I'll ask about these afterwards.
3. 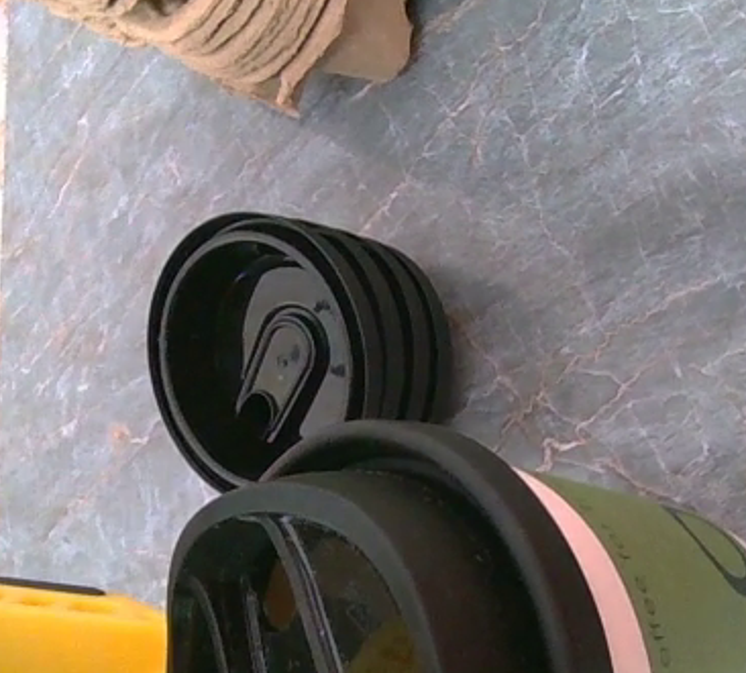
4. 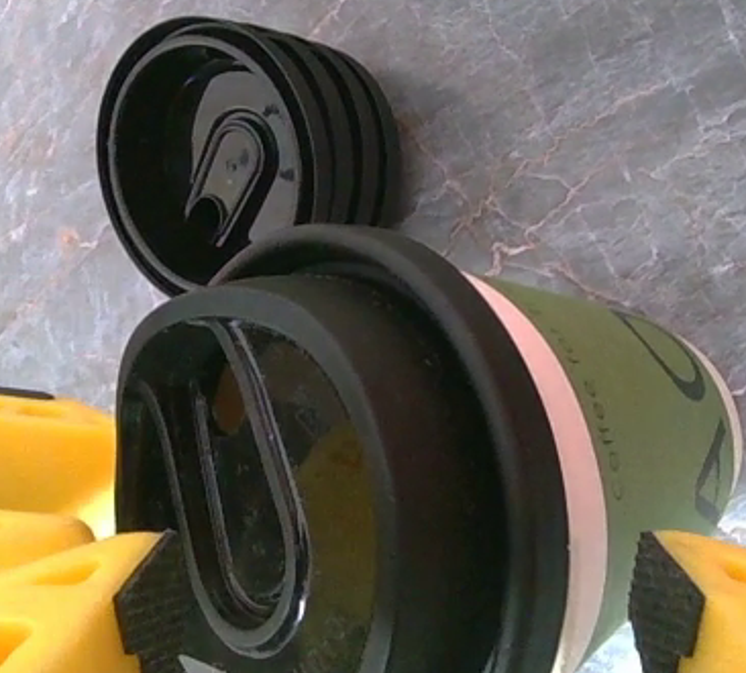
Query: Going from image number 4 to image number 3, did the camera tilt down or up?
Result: up
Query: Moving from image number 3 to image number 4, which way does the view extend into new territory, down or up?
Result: down
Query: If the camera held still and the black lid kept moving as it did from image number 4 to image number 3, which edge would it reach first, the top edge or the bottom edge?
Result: the bottom edge
